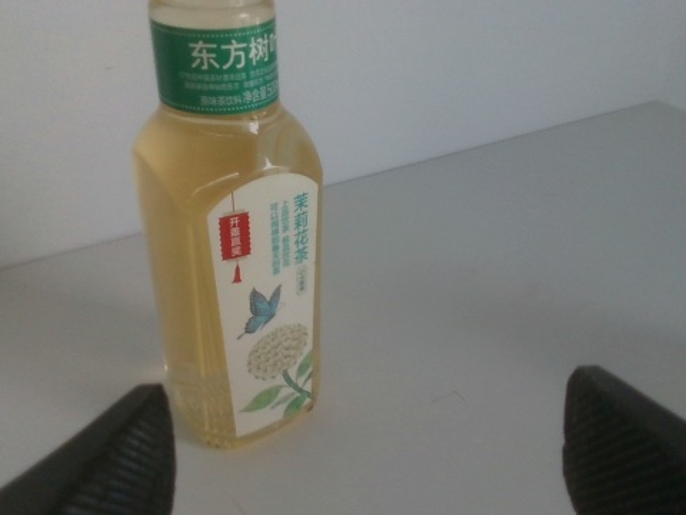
- three-part gripper move to the pale-yellow tea bottle: left by 4.3 cm / up by 2.0 cm / forward by 10.4 cm
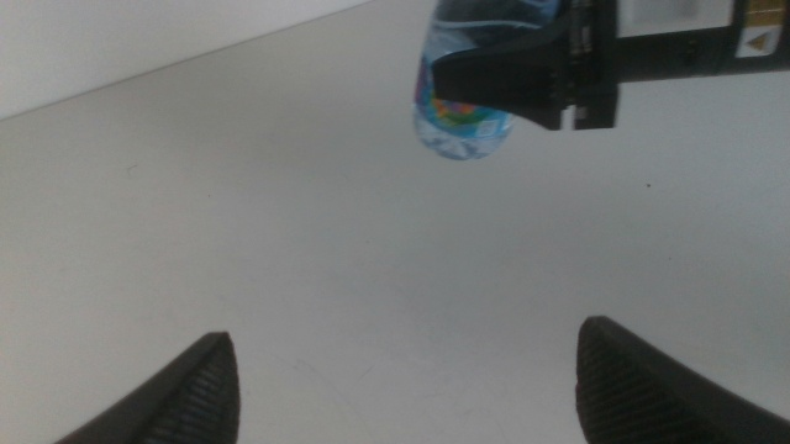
- three-part gripper move to the bottle: right by 3.2 cm / up by 0.6 cm / forward by 19.8 cm
